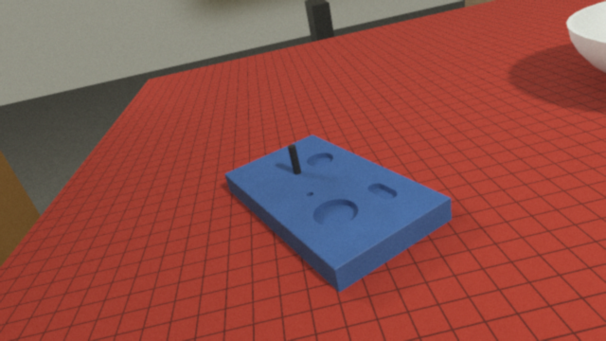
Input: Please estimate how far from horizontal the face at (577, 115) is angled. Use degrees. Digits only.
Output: 0
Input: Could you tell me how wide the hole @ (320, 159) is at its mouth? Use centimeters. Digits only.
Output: 1.9
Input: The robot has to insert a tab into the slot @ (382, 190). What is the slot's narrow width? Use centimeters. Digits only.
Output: 1.0
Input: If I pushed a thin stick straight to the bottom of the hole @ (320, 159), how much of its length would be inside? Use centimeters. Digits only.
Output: 0.4
